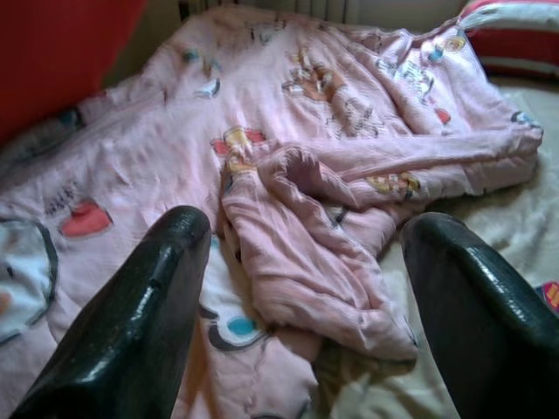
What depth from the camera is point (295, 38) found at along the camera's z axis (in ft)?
3.668

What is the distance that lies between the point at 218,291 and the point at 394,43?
0.999 m

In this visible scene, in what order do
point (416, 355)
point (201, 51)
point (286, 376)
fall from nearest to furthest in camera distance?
1. point (286, 376)
2. point (416, 355)
3. point (201, 51)

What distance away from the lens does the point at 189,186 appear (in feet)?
1.819

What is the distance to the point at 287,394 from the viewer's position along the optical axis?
30.0cm

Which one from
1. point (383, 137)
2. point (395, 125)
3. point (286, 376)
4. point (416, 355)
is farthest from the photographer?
point (395, 125)

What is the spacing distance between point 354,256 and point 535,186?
43.5cm

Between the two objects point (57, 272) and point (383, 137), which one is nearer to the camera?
point (57, 272)

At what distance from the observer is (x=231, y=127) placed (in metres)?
0.691

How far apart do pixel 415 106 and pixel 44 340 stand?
769 millimetres

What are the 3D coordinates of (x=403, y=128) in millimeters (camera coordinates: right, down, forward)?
(251, -165, 727)

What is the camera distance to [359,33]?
1156mm

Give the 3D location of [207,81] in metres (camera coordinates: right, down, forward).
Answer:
(-0.170, -0.290, 0.803)

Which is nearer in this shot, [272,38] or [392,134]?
[392,134]

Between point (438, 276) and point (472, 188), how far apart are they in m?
0.573

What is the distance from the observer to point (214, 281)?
388 millimetres

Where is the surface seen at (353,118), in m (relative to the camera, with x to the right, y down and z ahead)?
(0.150, -0.189, 0.739)

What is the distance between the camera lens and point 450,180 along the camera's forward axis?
1.806 ft

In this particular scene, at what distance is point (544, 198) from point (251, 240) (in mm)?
542

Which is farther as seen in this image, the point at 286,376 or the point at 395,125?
the point at 395,125

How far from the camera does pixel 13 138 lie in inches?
23.74

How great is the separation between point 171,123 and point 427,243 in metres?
0.635

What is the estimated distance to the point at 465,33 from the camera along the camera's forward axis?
3.290 feet
